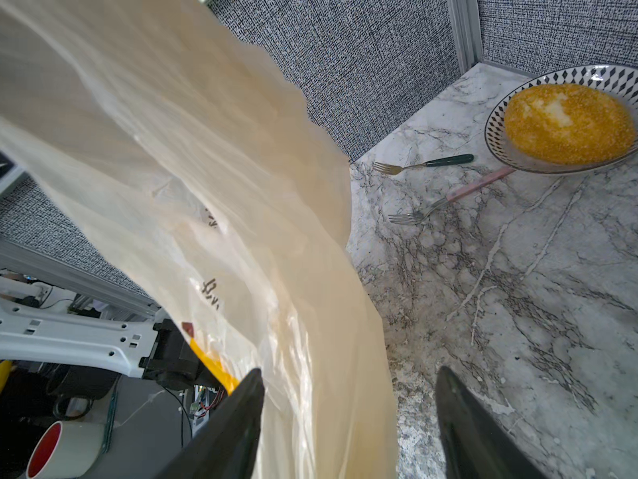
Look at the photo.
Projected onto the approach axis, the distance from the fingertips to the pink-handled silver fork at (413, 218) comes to fifteen inches.
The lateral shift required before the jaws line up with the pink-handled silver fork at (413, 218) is four inches to the right.
